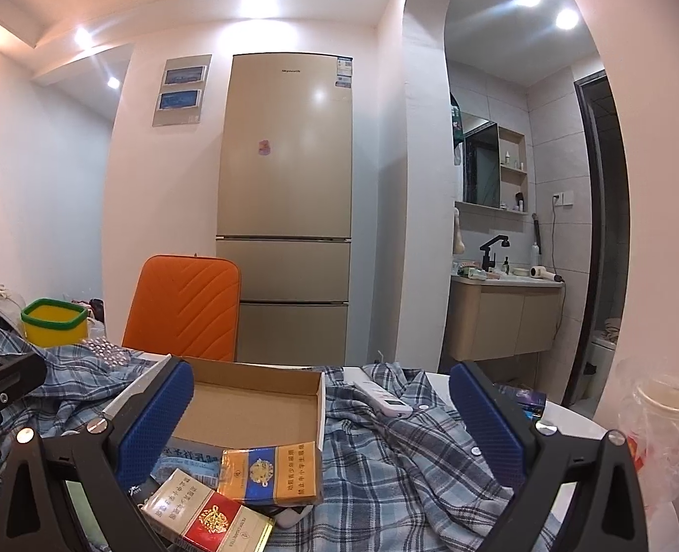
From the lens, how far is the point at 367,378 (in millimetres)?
514

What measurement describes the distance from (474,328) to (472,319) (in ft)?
0.16

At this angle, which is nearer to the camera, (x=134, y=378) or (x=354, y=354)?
(x=134, y=378)

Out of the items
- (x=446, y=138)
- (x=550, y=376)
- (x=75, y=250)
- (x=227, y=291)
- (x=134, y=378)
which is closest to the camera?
(x=134, y=378)

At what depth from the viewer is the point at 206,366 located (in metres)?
0.41

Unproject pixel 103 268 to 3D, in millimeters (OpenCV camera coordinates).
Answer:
(-1480, -47, 1483)

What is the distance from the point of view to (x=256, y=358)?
1169mm

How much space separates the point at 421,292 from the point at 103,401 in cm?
124.4

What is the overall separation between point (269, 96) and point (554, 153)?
1.88 meters

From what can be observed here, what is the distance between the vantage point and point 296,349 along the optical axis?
119.0 cm

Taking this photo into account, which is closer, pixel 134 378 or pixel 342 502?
pixel 342 502

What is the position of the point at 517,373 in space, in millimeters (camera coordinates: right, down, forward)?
(1385, 744, 1965)

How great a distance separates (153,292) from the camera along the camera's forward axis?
2.347ft

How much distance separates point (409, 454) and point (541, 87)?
8.253 feet

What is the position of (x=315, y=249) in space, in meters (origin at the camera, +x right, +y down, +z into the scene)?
(-0.090, -0.100, 1.157)

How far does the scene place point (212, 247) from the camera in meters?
1.59

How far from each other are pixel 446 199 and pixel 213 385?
4.039 ft

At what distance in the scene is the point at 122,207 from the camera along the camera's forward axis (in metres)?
1.46

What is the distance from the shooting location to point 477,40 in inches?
54.88

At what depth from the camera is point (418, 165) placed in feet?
4.13

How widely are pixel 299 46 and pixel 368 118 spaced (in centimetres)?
67.3

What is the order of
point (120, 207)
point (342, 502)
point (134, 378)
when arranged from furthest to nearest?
1. point (120, 207)
2. point (134, 378)
3. point (342, 502)

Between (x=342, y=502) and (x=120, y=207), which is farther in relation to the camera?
(x=120, y=207)
